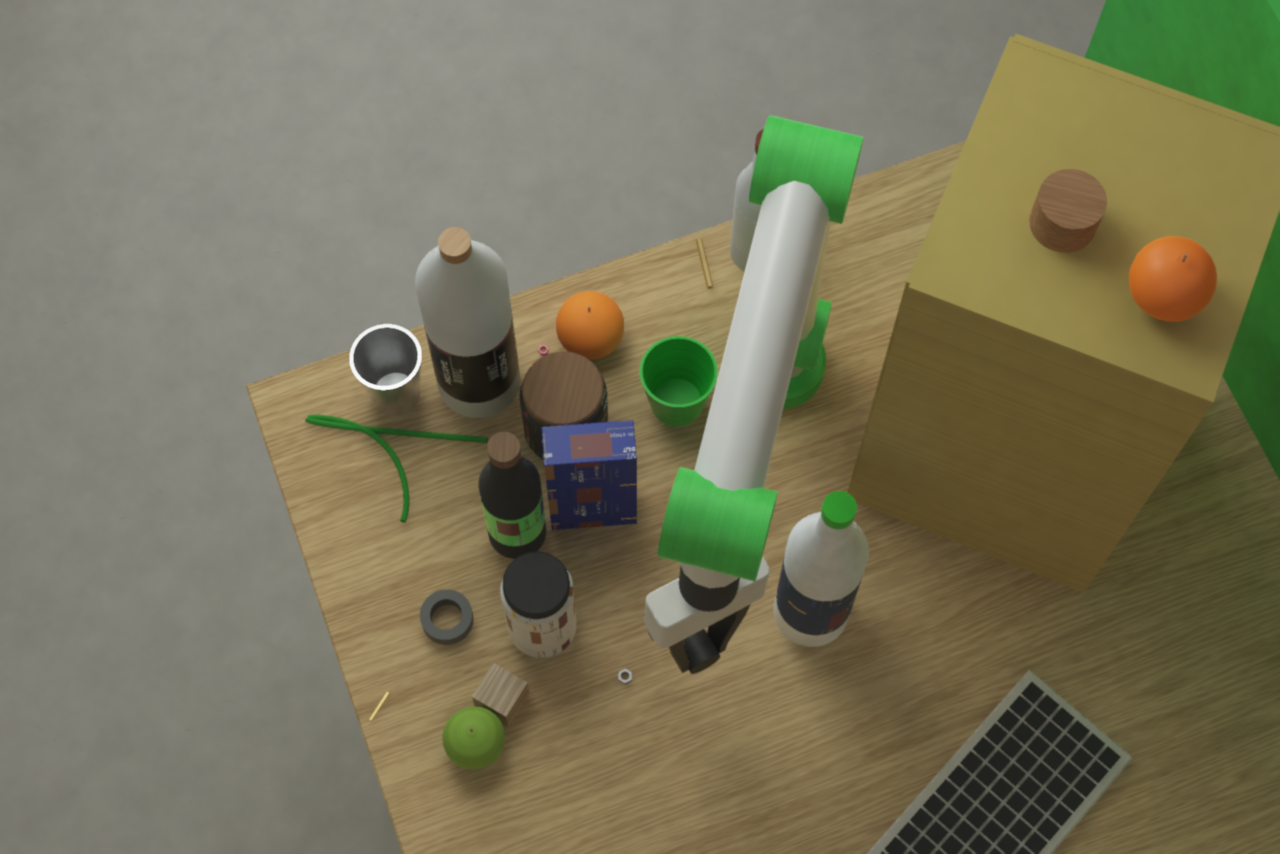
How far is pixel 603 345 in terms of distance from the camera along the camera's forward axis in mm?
2057

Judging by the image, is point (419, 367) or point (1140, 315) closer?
point (1140, 315)

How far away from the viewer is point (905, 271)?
214.4 centimetres

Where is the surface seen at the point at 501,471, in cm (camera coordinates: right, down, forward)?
(-12.9, 4.1, 183.2)

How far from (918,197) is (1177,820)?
721 millimetres

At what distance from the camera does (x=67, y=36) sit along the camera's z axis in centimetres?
317.3

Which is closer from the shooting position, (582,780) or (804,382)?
(582,780)

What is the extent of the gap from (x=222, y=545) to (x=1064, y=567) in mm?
1346

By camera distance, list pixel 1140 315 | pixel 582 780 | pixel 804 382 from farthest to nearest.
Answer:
pixel 804 382 → pixel 582 780 → pixel 1140 315

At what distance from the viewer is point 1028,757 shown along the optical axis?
1921 millimetres

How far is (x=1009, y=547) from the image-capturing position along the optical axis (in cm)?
197.9

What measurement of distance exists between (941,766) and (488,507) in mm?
511

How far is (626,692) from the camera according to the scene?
1.962 m

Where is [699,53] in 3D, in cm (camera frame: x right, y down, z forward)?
(9.5, -59.9, 316.3)

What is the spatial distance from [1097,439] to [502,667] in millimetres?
642

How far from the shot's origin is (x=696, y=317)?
212.2 cm

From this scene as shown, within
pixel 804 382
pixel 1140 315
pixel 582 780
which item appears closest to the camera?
pixel 1140 315

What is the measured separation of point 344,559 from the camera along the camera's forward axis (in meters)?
2.015

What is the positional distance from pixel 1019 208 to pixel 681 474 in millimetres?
367

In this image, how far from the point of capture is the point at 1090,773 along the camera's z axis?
6.282 feet

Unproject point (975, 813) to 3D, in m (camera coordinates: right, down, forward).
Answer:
(0.323, 0.372, 1.899)

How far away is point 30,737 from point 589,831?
45.02 inches
